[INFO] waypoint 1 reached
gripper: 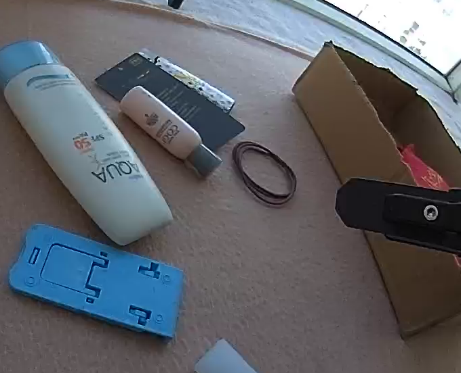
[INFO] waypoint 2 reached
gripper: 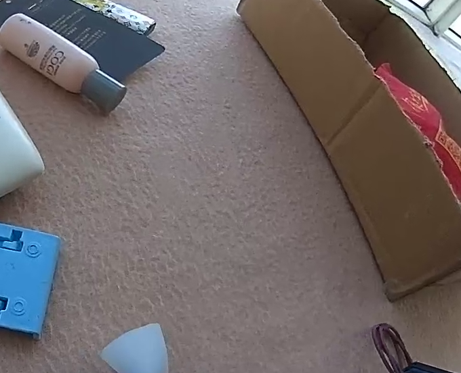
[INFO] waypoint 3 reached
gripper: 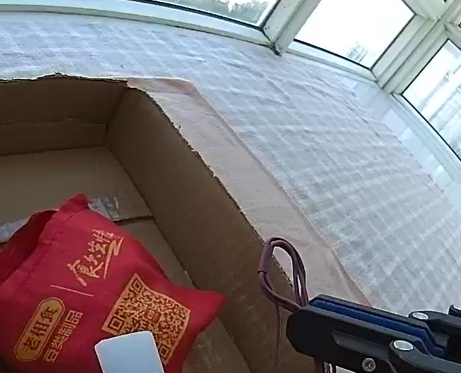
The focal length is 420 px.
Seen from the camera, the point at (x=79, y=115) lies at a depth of 0.300 m.
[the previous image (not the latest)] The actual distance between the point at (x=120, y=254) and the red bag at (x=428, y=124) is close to 0.214 m.
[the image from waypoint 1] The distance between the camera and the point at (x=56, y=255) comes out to 0.172 m.
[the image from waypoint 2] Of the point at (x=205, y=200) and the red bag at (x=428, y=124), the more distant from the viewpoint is the red bag at (x=428, y=124).
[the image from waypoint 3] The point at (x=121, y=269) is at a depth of 0.192 m.
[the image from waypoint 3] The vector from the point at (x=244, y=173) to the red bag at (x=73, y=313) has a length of 0.285 m.
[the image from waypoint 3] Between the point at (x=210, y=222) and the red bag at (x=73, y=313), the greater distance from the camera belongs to the point at (x=210, y=222).
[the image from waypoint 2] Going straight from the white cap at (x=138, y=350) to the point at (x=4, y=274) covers 0.050 m.
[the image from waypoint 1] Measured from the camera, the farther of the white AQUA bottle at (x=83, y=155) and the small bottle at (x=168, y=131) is the small bottle.
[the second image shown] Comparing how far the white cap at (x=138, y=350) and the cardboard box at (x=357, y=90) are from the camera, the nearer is the white cap.
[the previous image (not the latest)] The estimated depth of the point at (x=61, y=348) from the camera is 0.119 m.
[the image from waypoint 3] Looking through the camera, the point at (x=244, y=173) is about 0.432 m away.
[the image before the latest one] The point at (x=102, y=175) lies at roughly 0.169 m from the camera.
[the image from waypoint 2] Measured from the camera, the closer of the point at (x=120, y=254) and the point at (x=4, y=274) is the point at (x=4, y=274).
